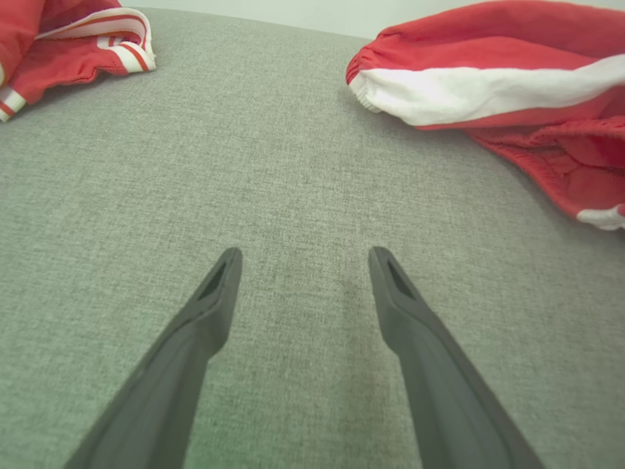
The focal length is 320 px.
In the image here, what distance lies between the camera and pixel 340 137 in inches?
7.32

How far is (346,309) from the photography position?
12.4 centimetres

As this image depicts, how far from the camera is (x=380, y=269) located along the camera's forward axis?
97mm

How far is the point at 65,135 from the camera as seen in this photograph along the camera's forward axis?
0.543 feet

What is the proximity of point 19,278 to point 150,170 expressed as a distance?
0.235 ft

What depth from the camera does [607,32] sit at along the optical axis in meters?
0.156

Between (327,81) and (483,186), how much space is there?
13.1 centimetres

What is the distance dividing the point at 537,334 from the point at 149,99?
23.8cm

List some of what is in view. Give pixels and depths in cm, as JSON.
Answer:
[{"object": "garment", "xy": [536, 84], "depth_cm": 15.1}]

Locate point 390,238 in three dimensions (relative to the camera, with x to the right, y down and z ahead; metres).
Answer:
(0.036, 0.002, 0.145)

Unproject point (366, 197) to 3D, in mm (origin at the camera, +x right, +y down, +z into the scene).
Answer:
(27, -19, 159)

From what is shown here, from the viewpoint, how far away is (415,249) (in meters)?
0.143

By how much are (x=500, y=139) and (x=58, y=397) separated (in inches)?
9.38

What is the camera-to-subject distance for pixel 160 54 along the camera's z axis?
237 millimetres

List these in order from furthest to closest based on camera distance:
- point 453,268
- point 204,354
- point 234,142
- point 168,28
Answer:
point 168,28 → point 234,142 → point 453,268 → point 204,354

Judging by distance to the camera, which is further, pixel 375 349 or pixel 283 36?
pixel 283 36

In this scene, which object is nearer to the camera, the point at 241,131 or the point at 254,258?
the point at 254,258

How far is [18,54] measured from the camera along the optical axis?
0.560ft
